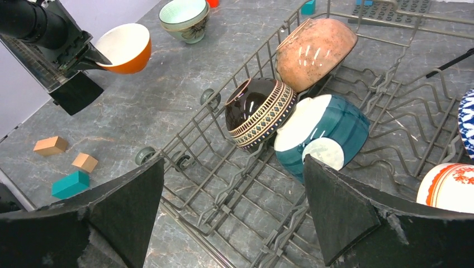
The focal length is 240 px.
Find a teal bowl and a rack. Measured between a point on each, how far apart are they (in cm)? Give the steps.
Teal bowl: at (323, 131), depth ≈ 24.2 cm
Rack: at (234, 199), depth ≈ 33.4 cm
Offset across the image ≈ 12.9 cm
Depth offset = 33.4 − 24.2 = 9.2 cm
Distance = √(offset across the image² + depth offset²) = √(12.9² + 9.2²) = 15.8 cm
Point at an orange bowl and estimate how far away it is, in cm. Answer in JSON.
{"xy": [124, 44], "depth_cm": 49.6}
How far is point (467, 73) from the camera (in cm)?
36.2
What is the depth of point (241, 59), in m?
0.510
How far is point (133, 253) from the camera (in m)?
0.104
